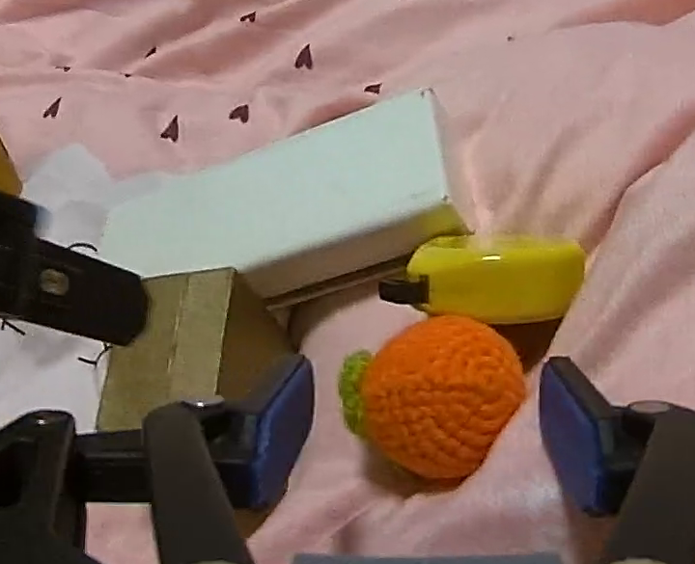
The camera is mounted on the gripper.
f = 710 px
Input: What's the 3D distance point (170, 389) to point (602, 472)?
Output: approx 151mm
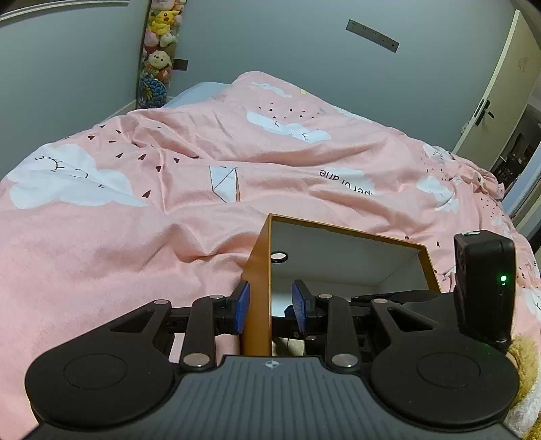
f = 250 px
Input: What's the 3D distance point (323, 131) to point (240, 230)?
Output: approx 453mm
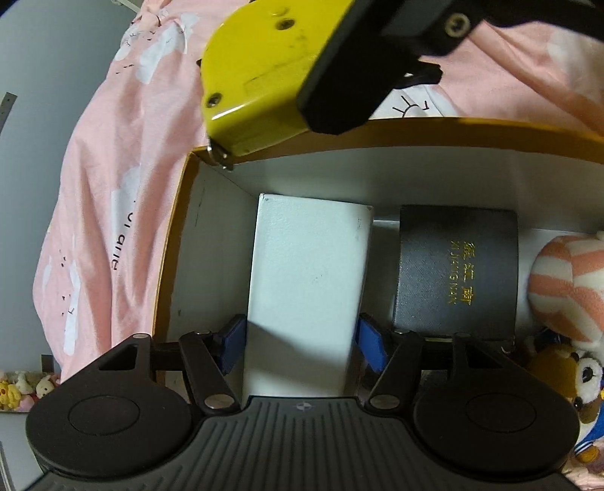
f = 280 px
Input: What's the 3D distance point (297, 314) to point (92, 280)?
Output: approx 355mm
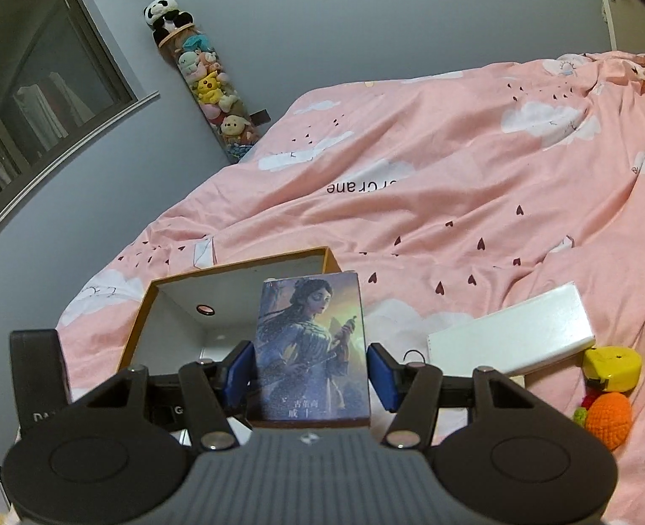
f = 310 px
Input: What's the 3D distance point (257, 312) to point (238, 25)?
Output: approx 1961mm
